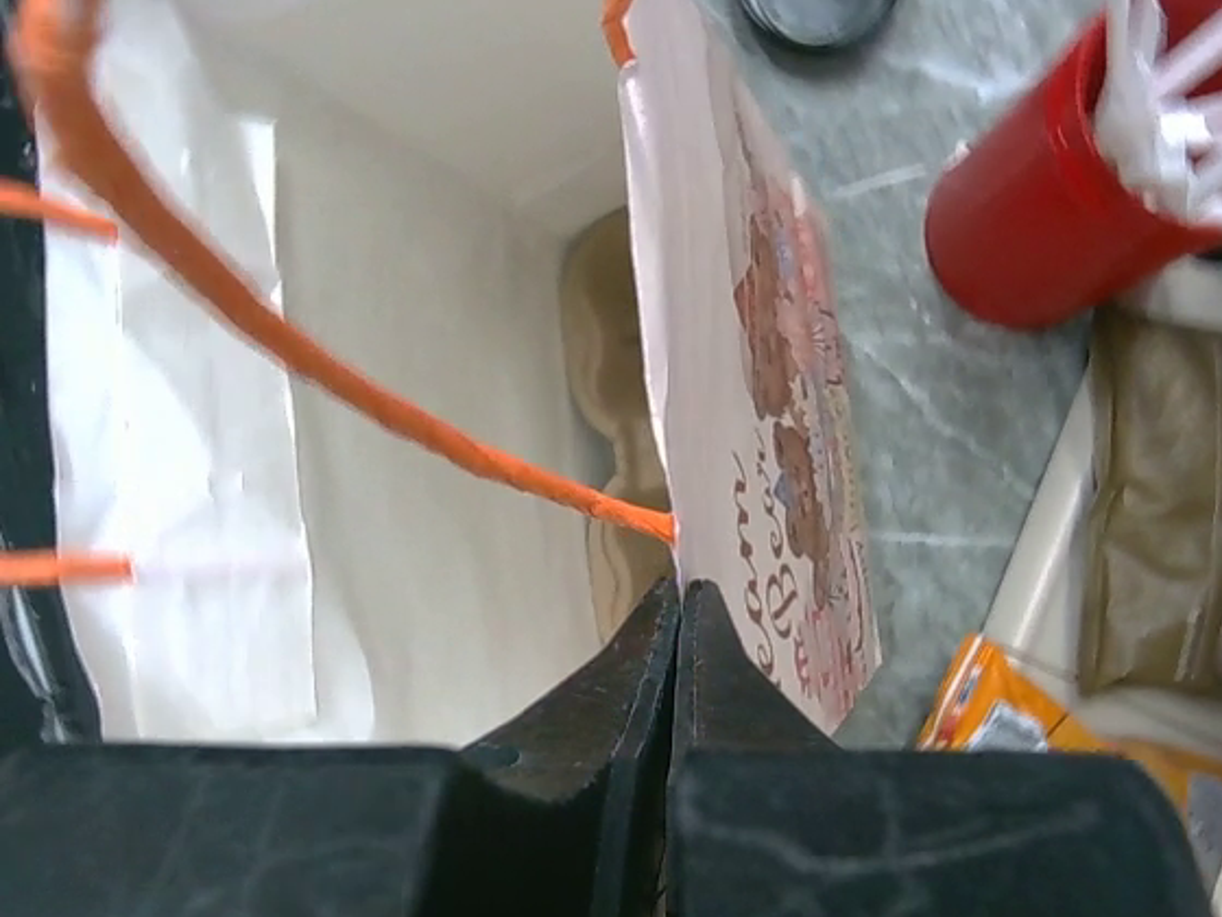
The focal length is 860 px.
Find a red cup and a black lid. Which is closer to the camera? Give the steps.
Red cup: pixel (1035, 225), depth ≈ 36.7 cm
Black lid: pixel (808, 12), depth ≈ 45.2 cm
Depths: 36.7 < 45.2
Answer: red cup
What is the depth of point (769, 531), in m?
0.187
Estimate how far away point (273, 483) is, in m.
0.230
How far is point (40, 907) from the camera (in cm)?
3.0
